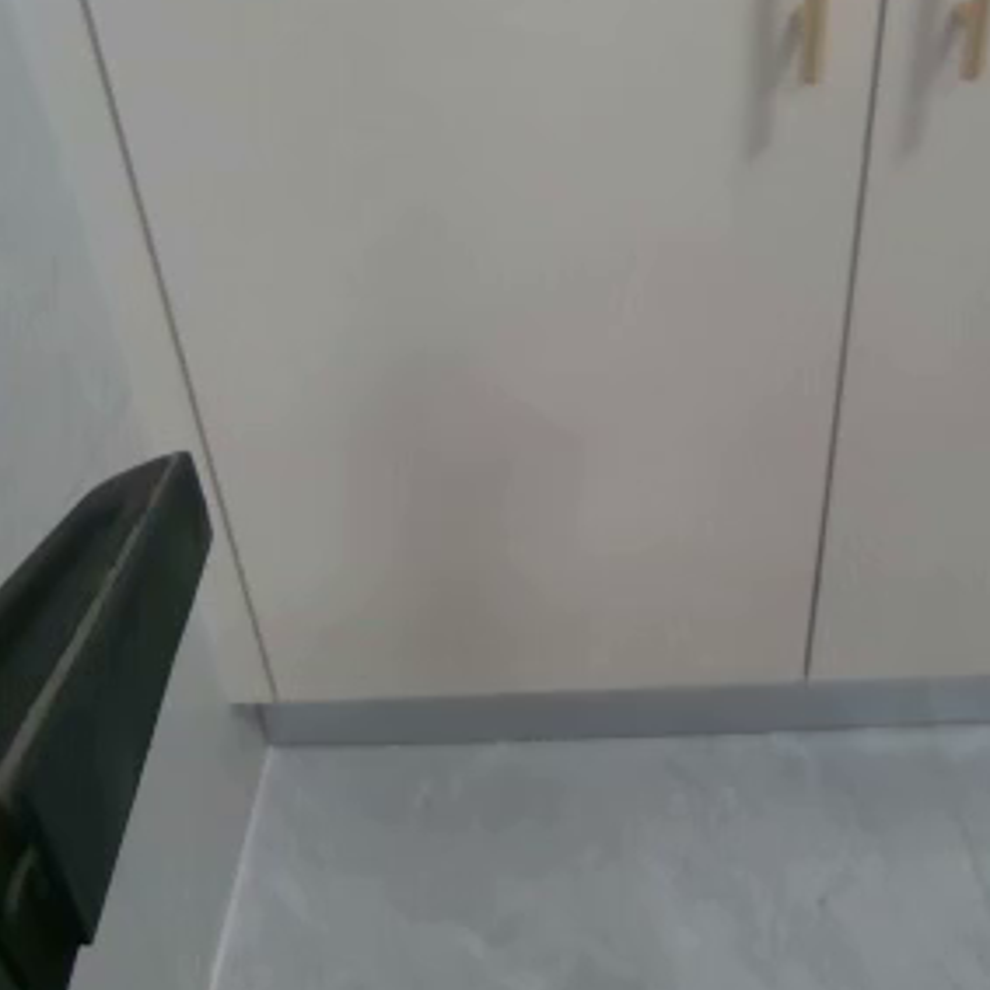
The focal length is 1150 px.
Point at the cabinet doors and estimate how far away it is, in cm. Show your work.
Location: (481, 243)
Edges: (169, 295), (844, 295)
Apparent span = 844 - 169 = 675 px
True span ≈ 35.7 cm
Distance = focal length * true span / apparent span = 1150 * 35.7 / 675 = 60.8 cm
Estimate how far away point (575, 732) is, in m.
0.90
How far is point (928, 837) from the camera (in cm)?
82.9
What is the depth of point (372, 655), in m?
0.77
